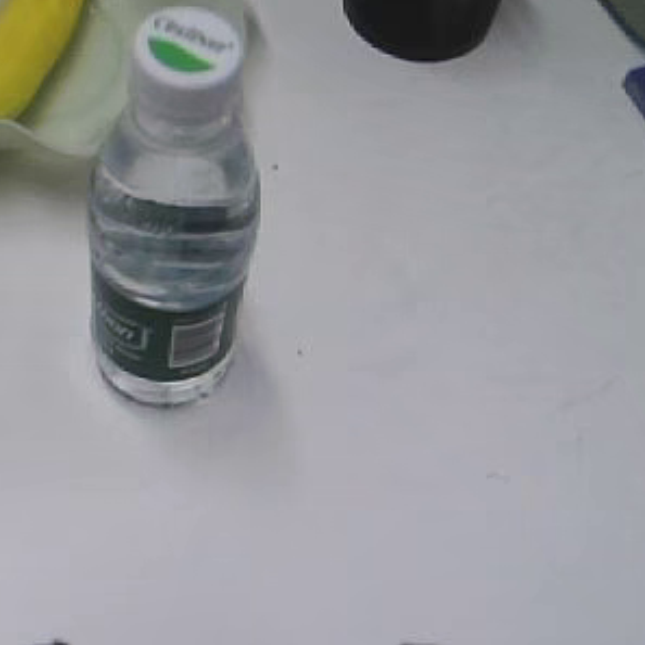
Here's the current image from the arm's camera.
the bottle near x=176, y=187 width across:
0.054 m
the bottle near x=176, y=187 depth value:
0.325 m
